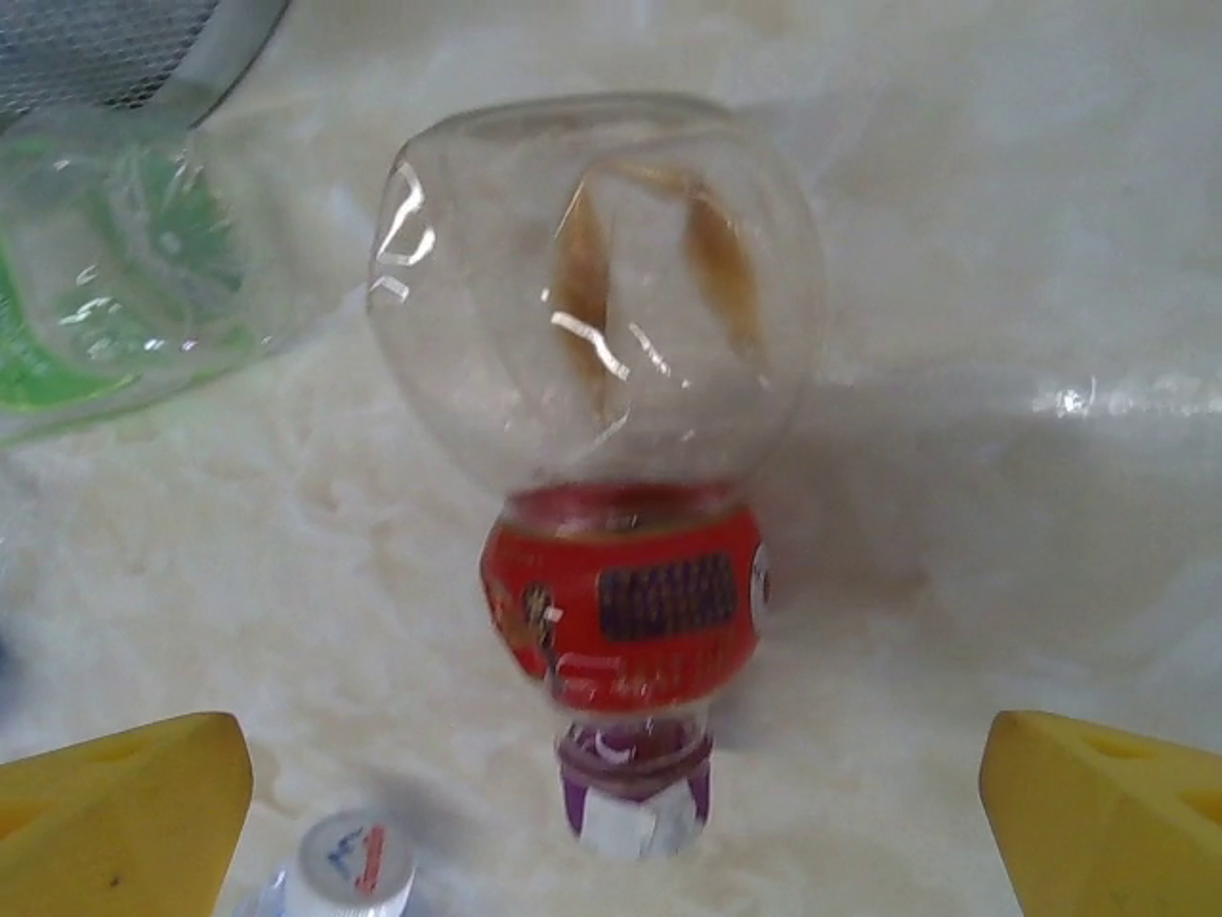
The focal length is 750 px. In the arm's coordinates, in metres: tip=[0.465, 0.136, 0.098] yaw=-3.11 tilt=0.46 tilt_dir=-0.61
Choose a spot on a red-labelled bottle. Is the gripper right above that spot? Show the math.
Red-labelled bottle: at (621, 595)
Going straight down, the gripper lands at: (695, 639)
Offset right in the picture ≈ -0.012 m
Offset up in the picture ≈ 0.007 m
Picture right, in the arm's axes = (cos(yaw), sin(yaw)) = (cos(-3.11), sin(-3.11)) = (-1.000, -0.032)
Picture up, in the arm's axes = (-sin(yaw), cos(yaw)) = (0.032, -1.000)
Move = offset right × picture right + offset up × picture up = -0.012 × (-1.000, -0.032) + 0.007 × (0.032, -1.000) = (0.012, -0.007) m
Target = tip + move = (0.465, 0.136) + (0.012, -0.007) = (0.477, 0.129) m
Distance to move = √(0.012² + (-0.007)²) = 0.014 m
Lined up (within 0.02 m)? 0.014 < 0.02, so yes
